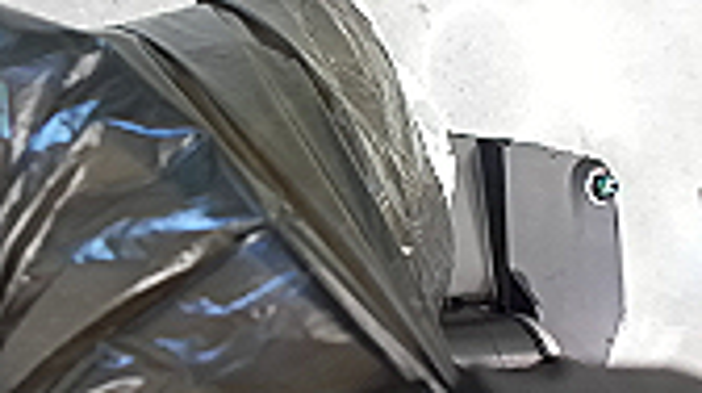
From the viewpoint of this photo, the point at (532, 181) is 22.1 inches away.
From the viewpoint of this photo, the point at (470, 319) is 18.0 inches away.
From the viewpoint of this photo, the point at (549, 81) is 37.0 inches away.
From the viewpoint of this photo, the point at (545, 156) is 22.6 inches away.
